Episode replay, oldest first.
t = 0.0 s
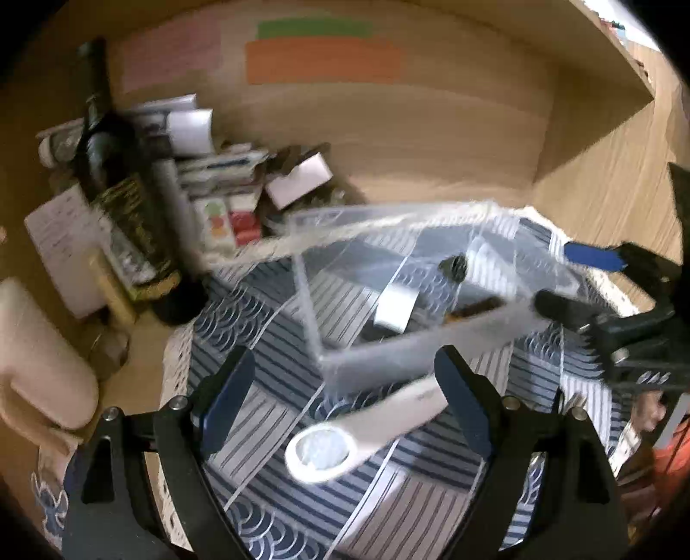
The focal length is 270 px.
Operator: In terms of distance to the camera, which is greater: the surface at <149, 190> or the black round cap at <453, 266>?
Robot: The black round cap at <453, 266>
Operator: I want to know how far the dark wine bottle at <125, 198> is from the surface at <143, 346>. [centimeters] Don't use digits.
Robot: Sixteen centimetres
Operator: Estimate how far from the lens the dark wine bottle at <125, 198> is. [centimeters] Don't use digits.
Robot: Fourteen centimetres
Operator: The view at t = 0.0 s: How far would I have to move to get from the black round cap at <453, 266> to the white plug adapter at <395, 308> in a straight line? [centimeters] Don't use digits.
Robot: Ten centimetres
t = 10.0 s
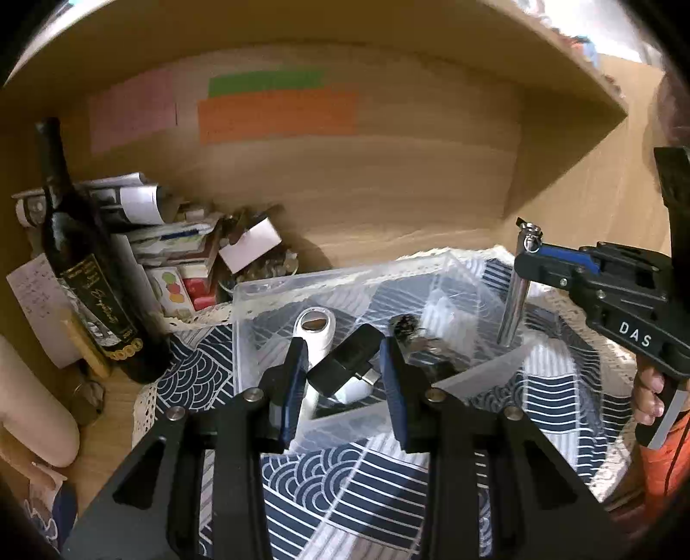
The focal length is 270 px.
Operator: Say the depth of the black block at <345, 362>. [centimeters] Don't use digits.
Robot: Twelve centimetres
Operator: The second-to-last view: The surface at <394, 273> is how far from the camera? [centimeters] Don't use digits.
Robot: Twenty-nine centimetres
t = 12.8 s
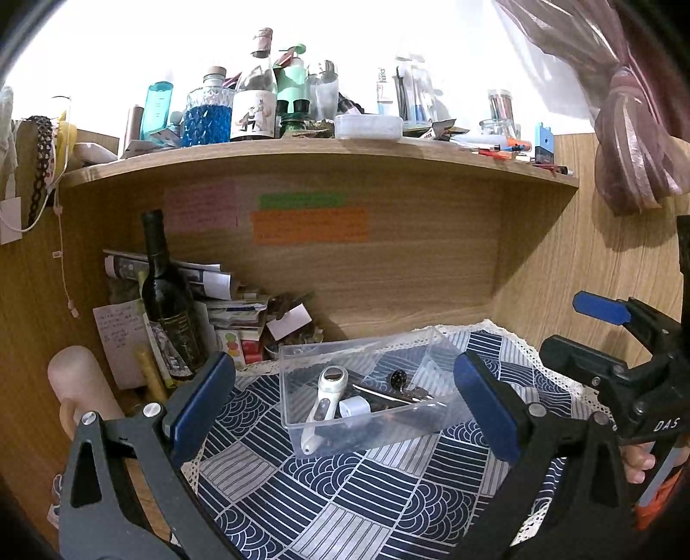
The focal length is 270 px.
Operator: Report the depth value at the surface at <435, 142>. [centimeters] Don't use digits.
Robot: Twenty-four centimetres
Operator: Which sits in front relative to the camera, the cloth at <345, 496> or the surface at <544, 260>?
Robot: The cloth at <345, 496>
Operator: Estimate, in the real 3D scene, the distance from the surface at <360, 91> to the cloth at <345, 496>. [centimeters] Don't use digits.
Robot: Sixty-one centimetres
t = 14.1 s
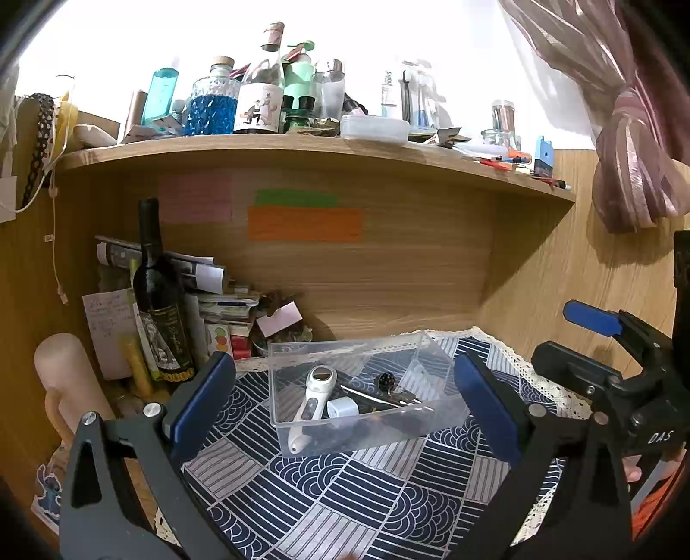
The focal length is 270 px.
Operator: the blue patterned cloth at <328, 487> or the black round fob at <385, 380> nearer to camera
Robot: The blue patterned cloth
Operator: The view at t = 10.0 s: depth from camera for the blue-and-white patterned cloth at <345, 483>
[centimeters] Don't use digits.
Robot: Sixteen centimetres
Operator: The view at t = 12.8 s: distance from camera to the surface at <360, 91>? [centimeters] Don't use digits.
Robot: Forty centimetres
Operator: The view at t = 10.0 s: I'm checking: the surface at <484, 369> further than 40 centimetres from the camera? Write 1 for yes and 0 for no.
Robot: 0
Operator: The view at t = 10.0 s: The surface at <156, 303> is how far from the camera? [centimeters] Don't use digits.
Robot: Twenty-four centimetres
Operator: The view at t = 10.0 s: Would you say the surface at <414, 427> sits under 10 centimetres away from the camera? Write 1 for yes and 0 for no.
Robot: 1
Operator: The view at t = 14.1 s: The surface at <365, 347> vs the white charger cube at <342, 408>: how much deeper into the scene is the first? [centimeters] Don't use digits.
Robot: Fourteen centimetres
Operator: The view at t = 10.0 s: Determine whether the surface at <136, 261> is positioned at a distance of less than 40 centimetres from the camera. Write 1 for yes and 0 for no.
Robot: 1
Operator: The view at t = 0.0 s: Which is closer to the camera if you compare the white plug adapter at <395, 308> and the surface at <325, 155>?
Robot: The white plug adapter at <395, 308>
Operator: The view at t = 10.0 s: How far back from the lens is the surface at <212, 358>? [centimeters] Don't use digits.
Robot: Twenty-five centimetres
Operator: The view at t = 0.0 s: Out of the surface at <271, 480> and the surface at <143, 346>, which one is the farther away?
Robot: The surface at <143, 346>
